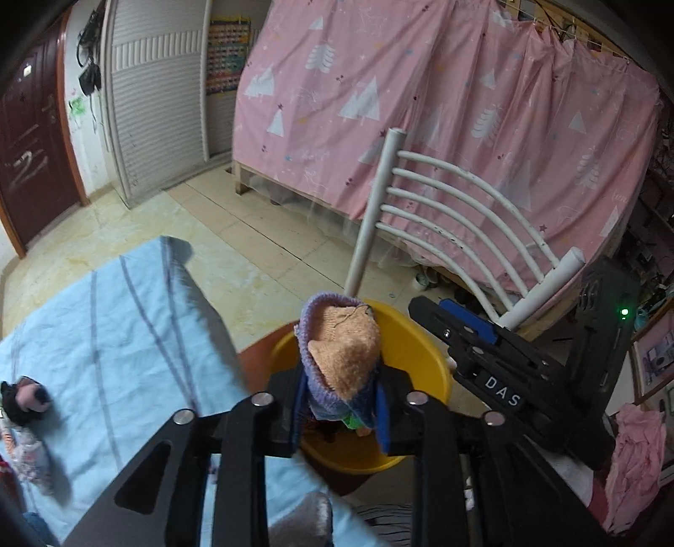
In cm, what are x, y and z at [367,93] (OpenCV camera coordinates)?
(12.7, -83.8, 88.5)

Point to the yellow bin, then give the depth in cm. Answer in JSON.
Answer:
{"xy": [415, 349], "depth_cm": 36.0}

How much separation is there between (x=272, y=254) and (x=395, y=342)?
3.437 ft

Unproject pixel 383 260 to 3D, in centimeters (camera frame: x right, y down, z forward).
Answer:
(20.3, -12.0, 114.3)

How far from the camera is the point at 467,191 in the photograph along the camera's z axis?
0.939 meters

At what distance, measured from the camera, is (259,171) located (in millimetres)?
1349

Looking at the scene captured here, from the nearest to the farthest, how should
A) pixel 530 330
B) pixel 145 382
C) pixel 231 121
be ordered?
pixel 145 382, pixel 530 330, pixel 231 121

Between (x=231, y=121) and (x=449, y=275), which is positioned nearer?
(x=449, y=275)

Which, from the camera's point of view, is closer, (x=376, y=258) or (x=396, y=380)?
(x=396, y=380)

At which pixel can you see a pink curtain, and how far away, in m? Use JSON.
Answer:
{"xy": [421, 105], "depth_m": 0.829}

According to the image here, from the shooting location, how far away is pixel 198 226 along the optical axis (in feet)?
4.452

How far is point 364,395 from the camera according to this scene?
0.294 feet

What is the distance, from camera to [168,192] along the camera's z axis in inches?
61.02

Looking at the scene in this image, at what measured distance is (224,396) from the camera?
16.2 centimetres

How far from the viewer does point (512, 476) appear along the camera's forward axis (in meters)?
0.040

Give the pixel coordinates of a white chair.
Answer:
[463,210]

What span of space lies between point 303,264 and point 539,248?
44.11 inches

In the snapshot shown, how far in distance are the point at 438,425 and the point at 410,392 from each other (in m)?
0.017

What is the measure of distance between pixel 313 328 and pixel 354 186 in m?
1.105

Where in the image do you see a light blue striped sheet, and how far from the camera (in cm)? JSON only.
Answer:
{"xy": [118, 336], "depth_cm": 16.4}

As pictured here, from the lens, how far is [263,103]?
1088 mm
